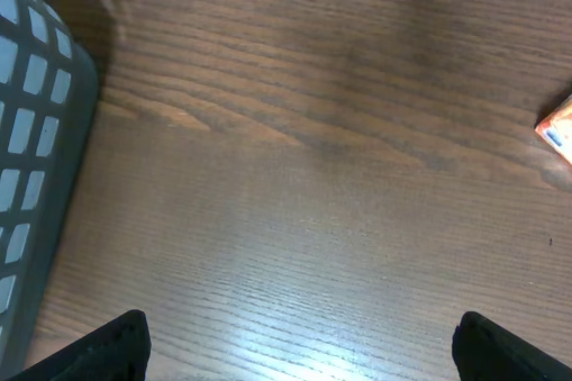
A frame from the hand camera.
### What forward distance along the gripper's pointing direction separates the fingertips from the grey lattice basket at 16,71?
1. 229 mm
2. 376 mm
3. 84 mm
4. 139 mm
4.

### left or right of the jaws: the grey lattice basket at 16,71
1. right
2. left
2.

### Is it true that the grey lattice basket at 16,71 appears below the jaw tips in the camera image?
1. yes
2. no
2.

